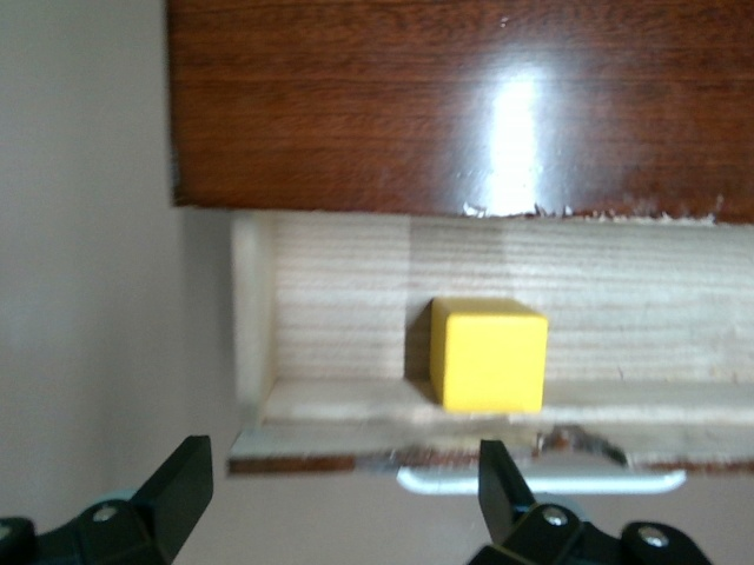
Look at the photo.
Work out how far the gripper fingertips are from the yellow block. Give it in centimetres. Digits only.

8.6

